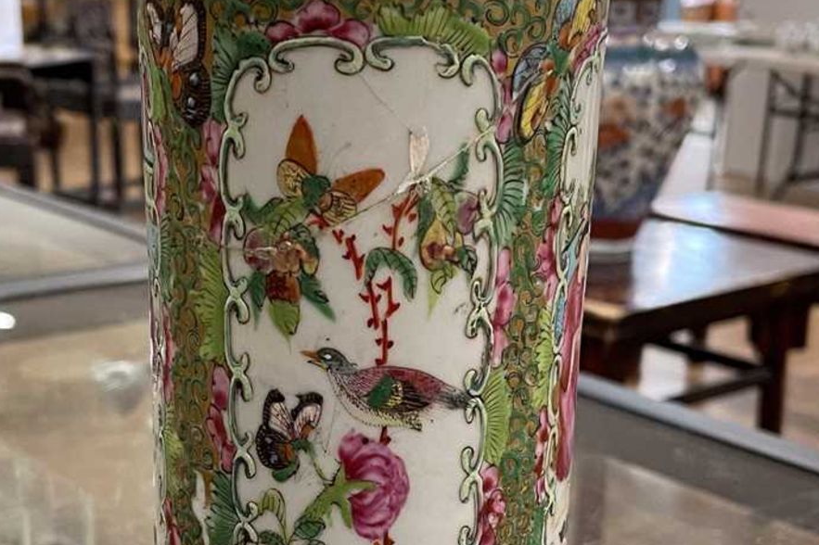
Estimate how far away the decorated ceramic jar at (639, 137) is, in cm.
174.9
